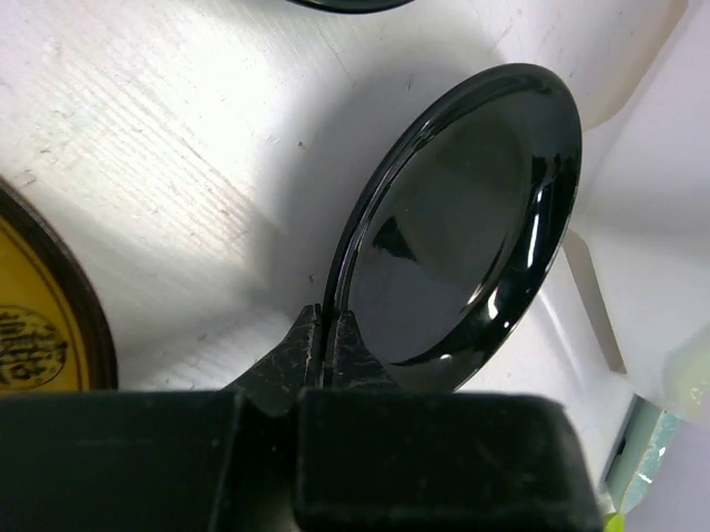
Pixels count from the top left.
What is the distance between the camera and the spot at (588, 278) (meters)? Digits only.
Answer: 0.290
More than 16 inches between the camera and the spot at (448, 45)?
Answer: no
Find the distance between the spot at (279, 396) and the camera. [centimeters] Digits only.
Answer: 7.7
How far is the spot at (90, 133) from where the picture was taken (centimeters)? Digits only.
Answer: 10.6
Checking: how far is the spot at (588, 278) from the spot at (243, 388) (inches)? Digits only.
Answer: 10.9
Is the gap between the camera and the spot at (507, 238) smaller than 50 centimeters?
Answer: yes
